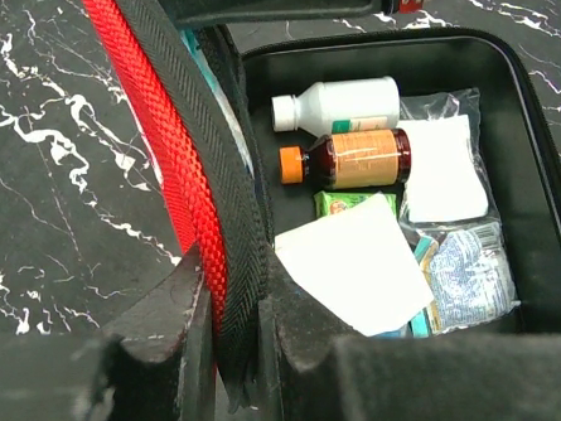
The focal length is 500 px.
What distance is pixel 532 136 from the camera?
35.1cm

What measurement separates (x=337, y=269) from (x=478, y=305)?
0.107 m

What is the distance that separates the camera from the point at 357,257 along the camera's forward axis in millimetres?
360

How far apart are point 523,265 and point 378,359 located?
38.2cm

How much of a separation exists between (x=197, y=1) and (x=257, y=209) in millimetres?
91

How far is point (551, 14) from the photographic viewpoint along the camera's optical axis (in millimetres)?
480

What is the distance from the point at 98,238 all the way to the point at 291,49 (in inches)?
8.72

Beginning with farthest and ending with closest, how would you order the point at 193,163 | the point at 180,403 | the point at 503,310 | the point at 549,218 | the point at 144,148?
the point at 144,148
the point at 503,310
the point at 549,218
the point at 193,163
the point at 180,403

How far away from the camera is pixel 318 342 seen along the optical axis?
78 mm

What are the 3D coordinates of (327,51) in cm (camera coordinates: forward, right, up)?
(37.7, 3.5, 12.2)

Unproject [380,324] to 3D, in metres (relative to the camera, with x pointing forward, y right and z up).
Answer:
(0.347, 0.068, -0.078)

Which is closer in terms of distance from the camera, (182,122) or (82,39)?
(182,122)

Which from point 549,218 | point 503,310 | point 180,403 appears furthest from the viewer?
point 503,310

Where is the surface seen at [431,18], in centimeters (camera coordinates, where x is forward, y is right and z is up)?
(47.4, 14.4, 18.4)

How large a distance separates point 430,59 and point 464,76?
0.033m

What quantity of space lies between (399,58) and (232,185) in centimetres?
32.4

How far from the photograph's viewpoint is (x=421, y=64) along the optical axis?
1.285ft

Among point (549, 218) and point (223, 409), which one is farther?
point (223, 409)

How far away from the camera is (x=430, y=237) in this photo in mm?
387

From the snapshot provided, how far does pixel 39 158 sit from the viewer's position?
424 millimetres

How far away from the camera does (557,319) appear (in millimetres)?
345

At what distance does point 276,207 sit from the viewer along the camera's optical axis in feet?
1.342

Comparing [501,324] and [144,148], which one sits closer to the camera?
[501,324]
